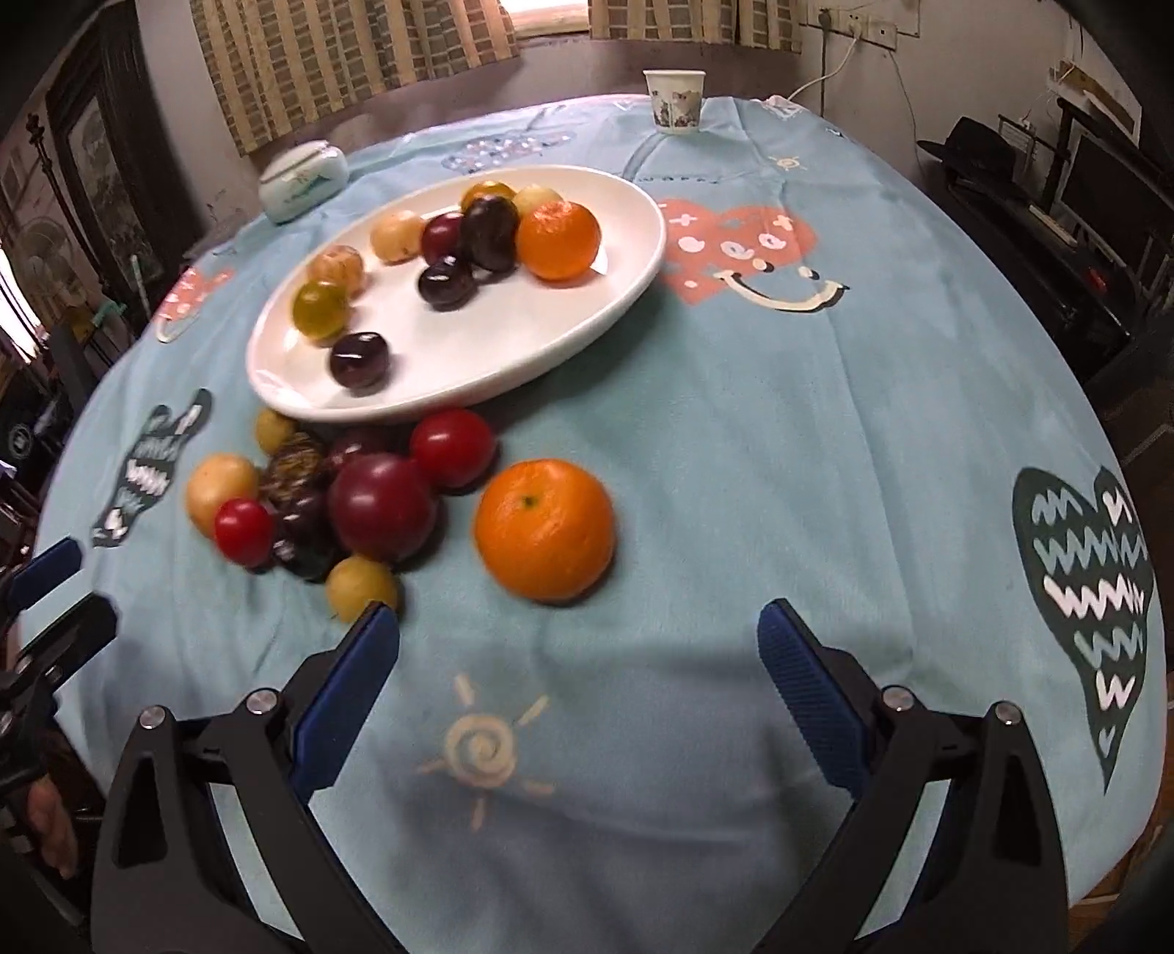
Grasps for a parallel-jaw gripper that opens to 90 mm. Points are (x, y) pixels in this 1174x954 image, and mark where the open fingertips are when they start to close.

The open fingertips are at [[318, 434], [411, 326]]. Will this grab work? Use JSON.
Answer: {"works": false, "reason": "blocked"}

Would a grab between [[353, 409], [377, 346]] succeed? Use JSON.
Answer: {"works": true}

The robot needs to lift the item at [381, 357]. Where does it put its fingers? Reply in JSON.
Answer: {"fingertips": [[324, 365], [418, 389]]}

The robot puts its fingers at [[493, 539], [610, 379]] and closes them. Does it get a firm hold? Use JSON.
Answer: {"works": false, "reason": "finger_hits_object"}

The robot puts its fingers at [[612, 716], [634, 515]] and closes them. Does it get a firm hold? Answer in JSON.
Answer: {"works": false, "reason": "slips"}

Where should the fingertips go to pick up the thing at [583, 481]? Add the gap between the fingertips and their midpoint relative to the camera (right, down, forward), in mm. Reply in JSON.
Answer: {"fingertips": [[464, 589], [640, 499]], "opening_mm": 66, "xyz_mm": [-9, 22, 148]}

